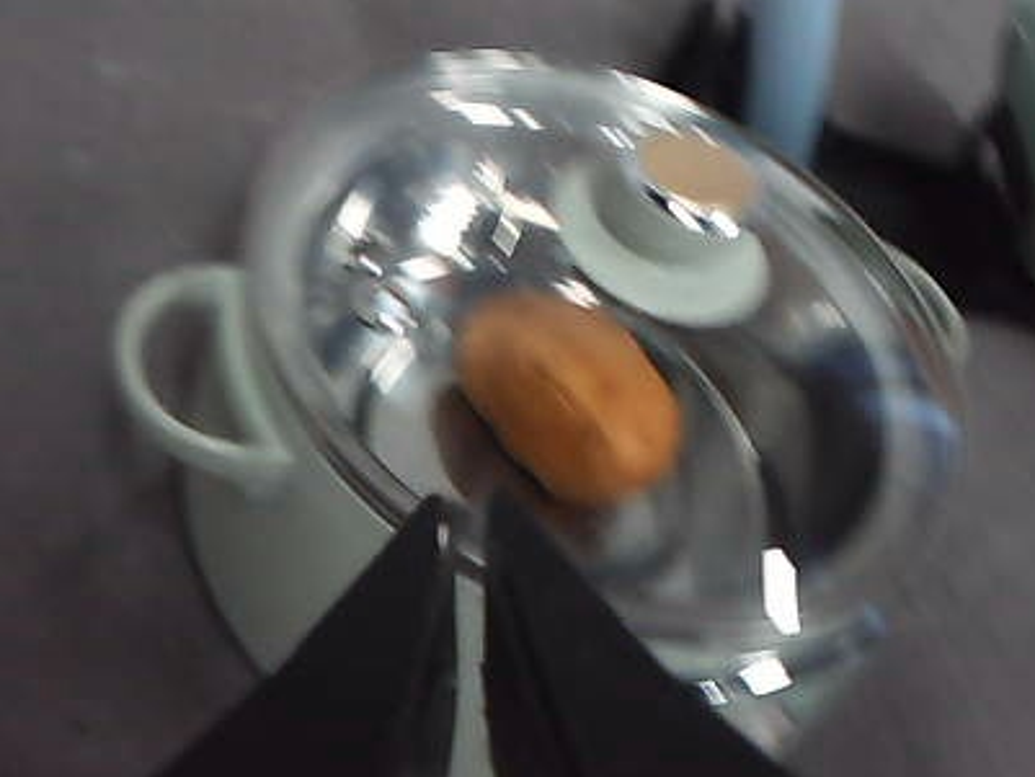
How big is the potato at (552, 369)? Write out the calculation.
Real span ≈ 8.7 cm
Opposite edges: (501, 297), (638, 491)
Apparent span = √((638 - 501)² + (491 - 297)²) = 237 px
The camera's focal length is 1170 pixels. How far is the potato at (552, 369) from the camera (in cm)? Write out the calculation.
Depth = focal length × real span / apparent span = 1170 × 8.7 / 237 = 42.9 cm
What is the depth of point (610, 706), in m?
0.08
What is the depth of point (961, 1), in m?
0.98
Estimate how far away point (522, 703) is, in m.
0.09
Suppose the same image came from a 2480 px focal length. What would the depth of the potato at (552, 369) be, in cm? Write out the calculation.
Depth = focal length × real span / apparent span = 2480 × 8.7 / 237 = 91.0 cm
